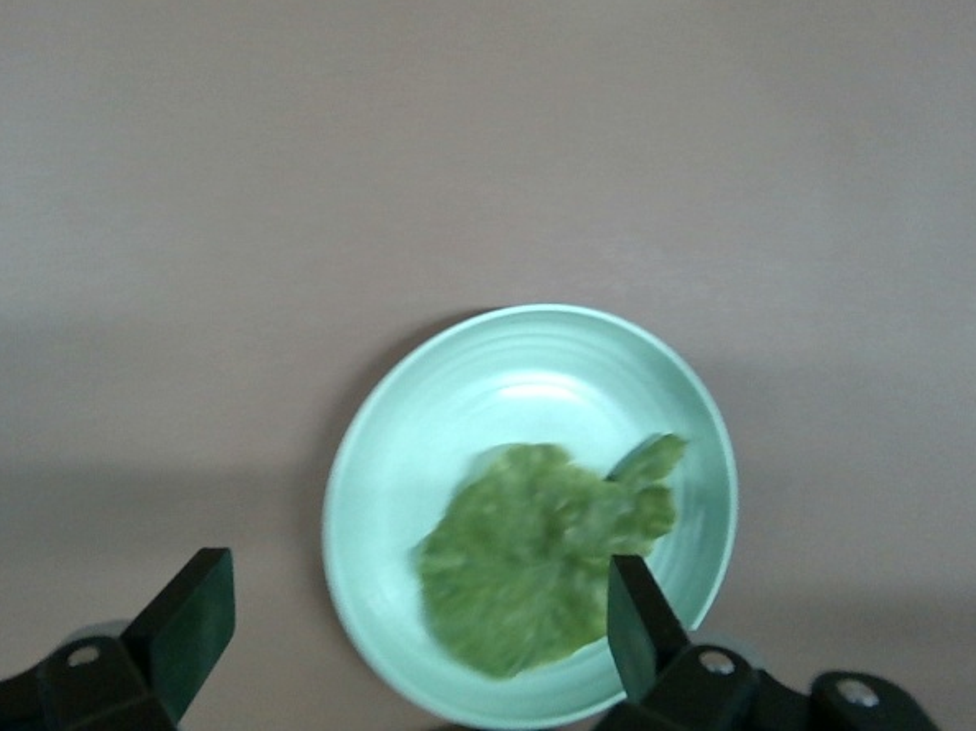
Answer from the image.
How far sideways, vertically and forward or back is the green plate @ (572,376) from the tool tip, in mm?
Right: 64 millimetres, then up: 33 millimetres, then forward: 151 millimetres

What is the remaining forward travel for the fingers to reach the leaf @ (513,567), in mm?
134 millimetres

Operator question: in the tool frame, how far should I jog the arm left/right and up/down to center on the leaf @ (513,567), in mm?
Right: 35 millimetres, then down: 56 millimetres

